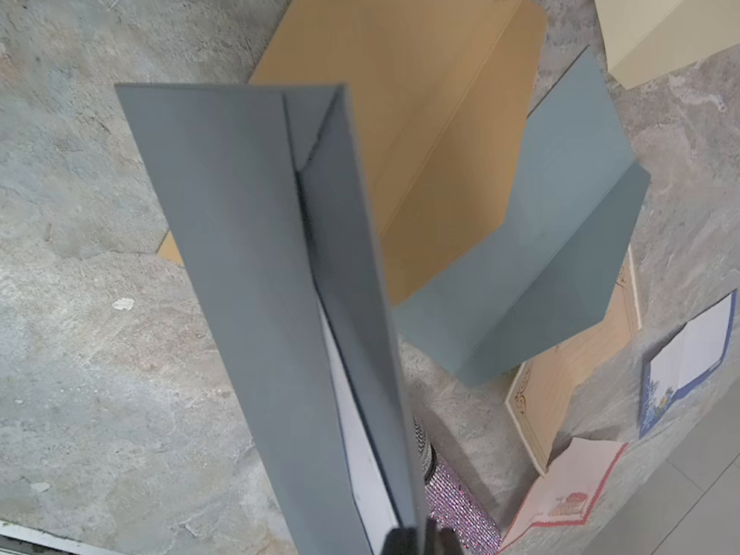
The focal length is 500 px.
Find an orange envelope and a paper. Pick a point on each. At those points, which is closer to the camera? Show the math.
Orange envelope: pixel (549, 378), depth ~ 45.6 cm
Paper: pixel (688, 359), depth ~ 60.9 cm
Comparison: 45.6 < 60.9
Closer: orange envelope
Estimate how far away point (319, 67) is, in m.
0.25
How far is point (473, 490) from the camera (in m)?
0.49
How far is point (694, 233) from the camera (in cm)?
49.9
